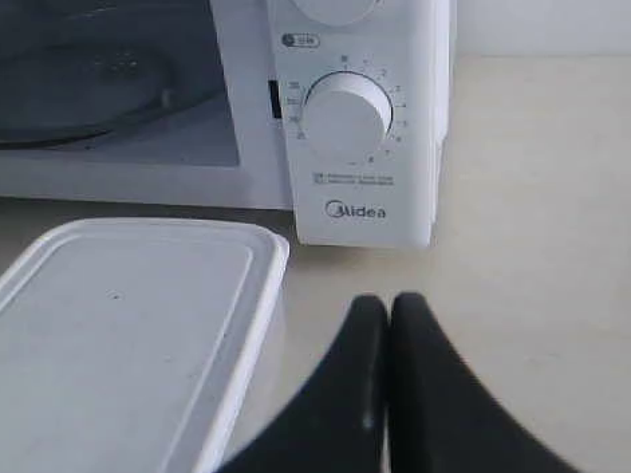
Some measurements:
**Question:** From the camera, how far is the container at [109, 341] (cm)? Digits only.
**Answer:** 29.4

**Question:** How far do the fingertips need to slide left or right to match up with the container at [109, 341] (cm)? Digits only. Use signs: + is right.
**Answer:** -12.3

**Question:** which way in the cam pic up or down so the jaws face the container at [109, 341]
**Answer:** down

